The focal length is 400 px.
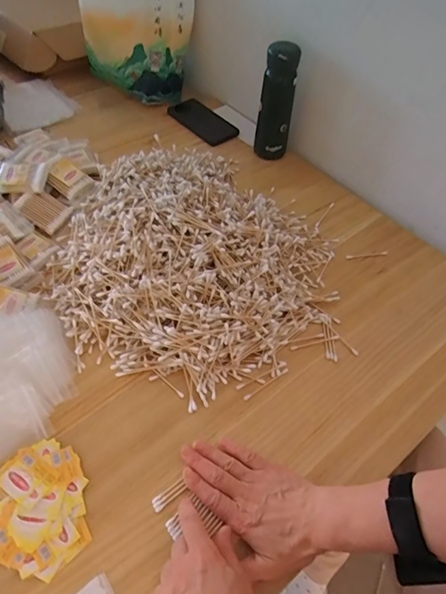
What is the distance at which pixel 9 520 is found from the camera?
1.286 feet

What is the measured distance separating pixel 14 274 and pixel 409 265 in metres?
0.578

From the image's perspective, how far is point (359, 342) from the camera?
548mm

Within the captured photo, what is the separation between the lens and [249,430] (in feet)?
1.550

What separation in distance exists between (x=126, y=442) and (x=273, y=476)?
0.554ft

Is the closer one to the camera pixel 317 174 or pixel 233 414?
pixel 233 414

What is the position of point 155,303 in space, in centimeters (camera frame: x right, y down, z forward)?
(-8.8, 0.8, 52.7)

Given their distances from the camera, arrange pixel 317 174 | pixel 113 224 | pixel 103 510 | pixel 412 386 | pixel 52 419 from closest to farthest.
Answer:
1. pixel 103 510
2. pixel 52 419
3. pixel 412 386
4. pixel 113 224
5. pixel 317 174

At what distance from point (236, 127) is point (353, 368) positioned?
1.850 feet

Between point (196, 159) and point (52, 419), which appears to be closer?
point (52, 419)

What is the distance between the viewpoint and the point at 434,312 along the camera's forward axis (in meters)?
0.573

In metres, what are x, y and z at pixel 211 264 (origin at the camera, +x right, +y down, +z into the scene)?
(-0.017, -0.046, 0.569)

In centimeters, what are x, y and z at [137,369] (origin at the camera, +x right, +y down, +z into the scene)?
(-10.8, 9.1, 50.9)

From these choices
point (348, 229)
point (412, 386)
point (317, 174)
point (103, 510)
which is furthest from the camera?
point (317, 174)

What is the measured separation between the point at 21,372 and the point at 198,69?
729 mm

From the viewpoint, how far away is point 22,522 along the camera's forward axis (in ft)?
1.290

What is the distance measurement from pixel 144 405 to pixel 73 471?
0.101 m

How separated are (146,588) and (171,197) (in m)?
0.472

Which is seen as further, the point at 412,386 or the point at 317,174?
the point at 317,174

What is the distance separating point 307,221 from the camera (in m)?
0.668

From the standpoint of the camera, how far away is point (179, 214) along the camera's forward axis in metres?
0.575

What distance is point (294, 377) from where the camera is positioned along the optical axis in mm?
519

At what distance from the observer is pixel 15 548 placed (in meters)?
0.386
